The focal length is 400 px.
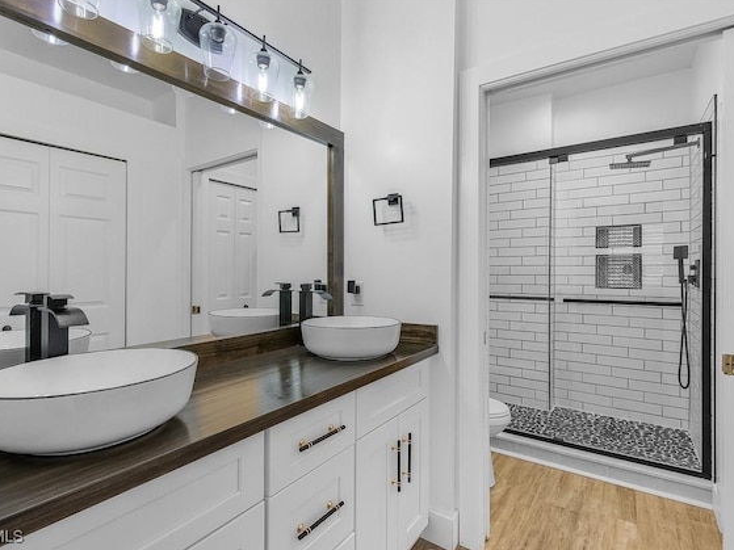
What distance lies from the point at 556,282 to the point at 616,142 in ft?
3.97

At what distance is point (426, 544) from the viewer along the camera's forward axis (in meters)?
1.89

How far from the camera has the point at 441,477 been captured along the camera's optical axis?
6.26 ft

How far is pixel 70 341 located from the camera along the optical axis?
112cm

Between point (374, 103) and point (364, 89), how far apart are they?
11 centimetres

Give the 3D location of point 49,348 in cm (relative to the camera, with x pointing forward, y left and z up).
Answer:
(104, 84, -19)

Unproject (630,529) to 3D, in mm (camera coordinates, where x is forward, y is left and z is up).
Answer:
(2001, -1267, -1225)

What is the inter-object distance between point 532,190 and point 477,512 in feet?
8.44

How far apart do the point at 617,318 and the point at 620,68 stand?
1.91m

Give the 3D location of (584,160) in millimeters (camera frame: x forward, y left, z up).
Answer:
(3429, -1807, 952)

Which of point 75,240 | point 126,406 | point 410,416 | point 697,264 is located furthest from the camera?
point 697,264

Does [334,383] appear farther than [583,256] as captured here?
No

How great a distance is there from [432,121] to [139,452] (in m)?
1.73

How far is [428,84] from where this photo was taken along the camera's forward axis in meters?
1.92

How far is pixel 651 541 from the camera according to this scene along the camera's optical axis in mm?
1916

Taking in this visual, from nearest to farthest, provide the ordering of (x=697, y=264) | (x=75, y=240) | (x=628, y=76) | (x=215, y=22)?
(x=75, y=240)
(x=215, y=22)
(x=697, y=264)
(x=628, y=76)

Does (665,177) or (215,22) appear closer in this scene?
(215,22)

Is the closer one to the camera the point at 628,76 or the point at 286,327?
the point at 286,327

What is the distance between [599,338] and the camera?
3.40 meters

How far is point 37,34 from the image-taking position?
107 centimetres

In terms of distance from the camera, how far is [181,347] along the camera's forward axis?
4.69 ft

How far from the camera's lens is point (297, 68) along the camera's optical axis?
1933 millimetres

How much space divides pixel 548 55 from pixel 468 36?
0.40 m
